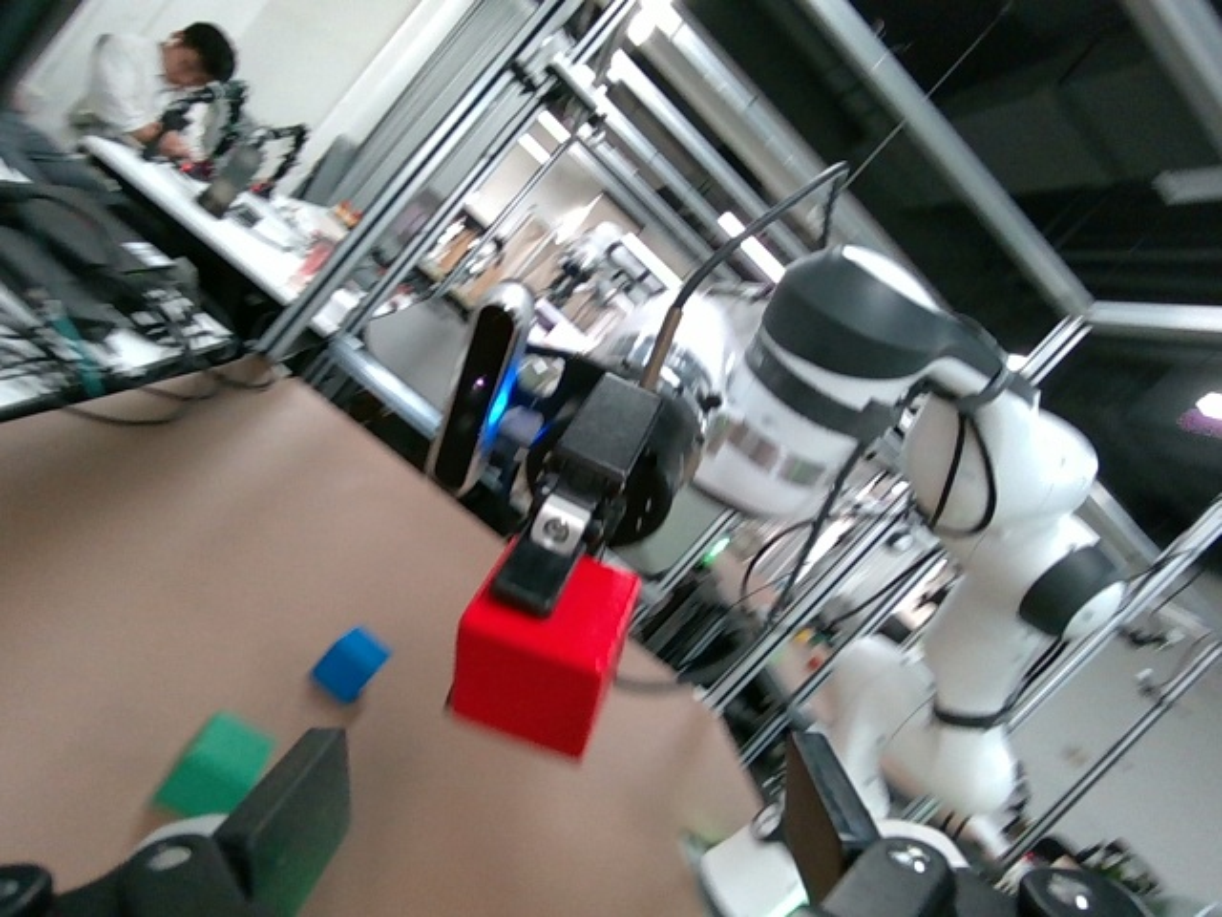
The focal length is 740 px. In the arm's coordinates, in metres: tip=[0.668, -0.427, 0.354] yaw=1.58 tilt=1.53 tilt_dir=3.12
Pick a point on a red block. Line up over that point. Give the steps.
Red block: pixel (531, 677)
Going straight down, the gripper lands: below the image
Gap right in the image: about 0.011 m
Gap up in the image: about 0.147 m
Image right, in the arm's axes = (cos(yaw), sin(yaw)) = (cos(1.58), sin(1.58)) = (-0.009, 1.000)
Image up, in the arm's axes = (-sin(yaw), cos(yaw)) = (-1.000, -0.009)
Move = gap right * image right + gap up * image up = 0.011 * (-0.009, 1.000) + 0.147 * (-1.000, -0.009) = (-0.147, 0.010) m
Target = tip + move = (0.668, -0.427) + (-0.147, 0.010) = (0.521, -0.417) m
Length of the move = sqrt((-0.147)^2 + 0.010^2) = 0.147 m
Lined up to begin with (within 0.02 m)? 0.147 >= 0.02, so no
